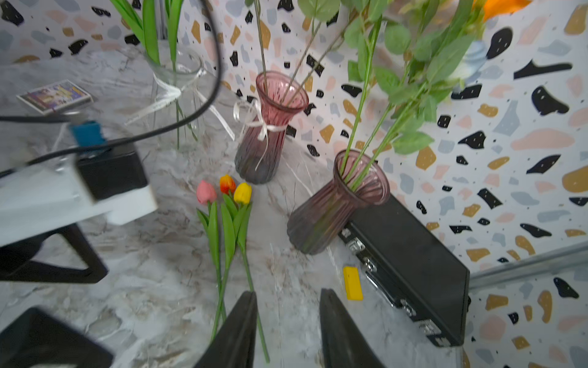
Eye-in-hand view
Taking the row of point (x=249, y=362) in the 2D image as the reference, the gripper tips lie above it.
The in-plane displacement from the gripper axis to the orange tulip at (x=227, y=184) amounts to 13 cm to the left and 11 cm down.
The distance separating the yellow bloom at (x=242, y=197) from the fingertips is 34 cm.
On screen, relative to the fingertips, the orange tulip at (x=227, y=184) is higher.
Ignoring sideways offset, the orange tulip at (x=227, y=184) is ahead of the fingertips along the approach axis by 32 cm.
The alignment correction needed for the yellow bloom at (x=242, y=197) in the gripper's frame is 10 cm to the left and 12 cm down.
